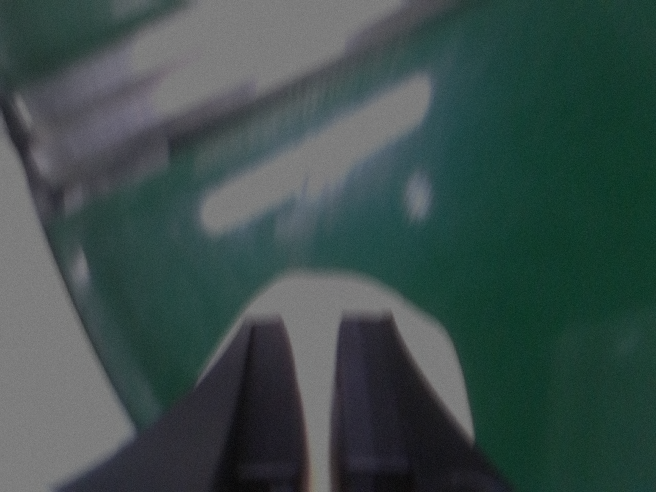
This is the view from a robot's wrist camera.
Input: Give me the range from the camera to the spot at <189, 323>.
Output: 28.5 centimetres
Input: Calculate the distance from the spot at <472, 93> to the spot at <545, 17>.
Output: 6.0 centimetres
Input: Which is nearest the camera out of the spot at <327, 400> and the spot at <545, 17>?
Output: The spot at <327, 400>
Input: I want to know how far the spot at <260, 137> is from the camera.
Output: 31.0 centimetres
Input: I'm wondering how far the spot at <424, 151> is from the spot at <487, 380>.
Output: 13.1 centimetres
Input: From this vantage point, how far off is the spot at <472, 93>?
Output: 30.0 centimetres
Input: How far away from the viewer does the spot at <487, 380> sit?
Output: 26.9 centimetres
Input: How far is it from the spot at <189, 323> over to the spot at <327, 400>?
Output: 20.3 centimetres
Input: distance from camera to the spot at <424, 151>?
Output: 29.7 centimetres
